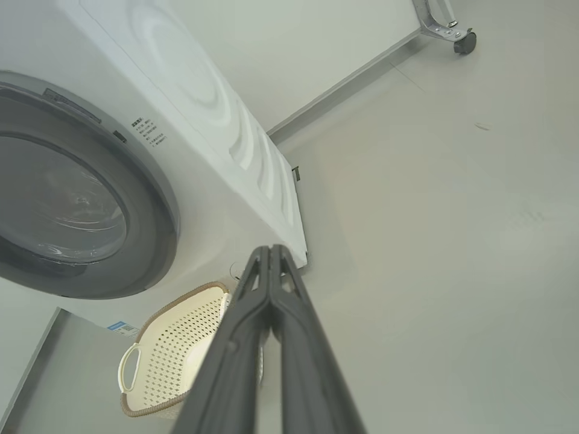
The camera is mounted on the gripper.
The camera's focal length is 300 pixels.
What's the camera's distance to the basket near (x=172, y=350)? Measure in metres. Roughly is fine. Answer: approximately 0.71 metres
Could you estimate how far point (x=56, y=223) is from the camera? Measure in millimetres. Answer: approximately 575 millimetres
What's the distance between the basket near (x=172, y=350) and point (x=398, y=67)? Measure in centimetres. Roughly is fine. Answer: approximately 111 centimetres
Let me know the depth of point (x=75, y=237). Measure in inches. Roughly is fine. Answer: approximately 24 inches
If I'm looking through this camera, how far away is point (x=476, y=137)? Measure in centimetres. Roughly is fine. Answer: approximately 66 centimetres
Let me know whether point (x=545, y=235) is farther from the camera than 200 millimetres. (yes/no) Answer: yes
